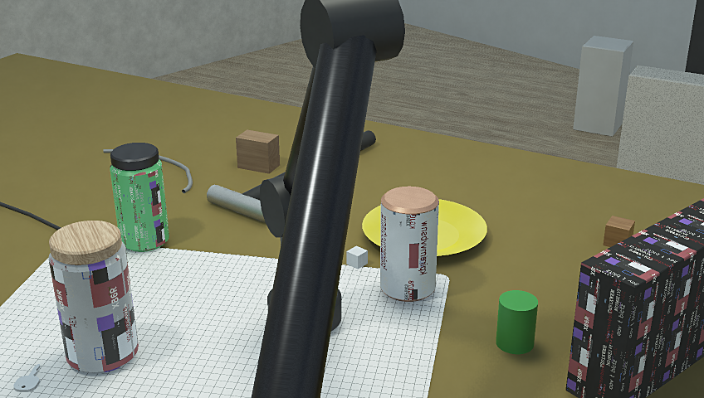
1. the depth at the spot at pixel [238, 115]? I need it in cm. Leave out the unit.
162.1
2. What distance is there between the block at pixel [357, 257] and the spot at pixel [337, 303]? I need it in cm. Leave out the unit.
13.1
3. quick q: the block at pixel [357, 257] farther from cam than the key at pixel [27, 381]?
yes
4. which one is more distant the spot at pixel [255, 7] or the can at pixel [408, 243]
spot at pixel [255, 7]
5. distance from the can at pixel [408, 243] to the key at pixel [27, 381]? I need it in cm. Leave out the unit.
42.8
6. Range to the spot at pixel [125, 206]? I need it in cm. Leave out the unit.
114.7
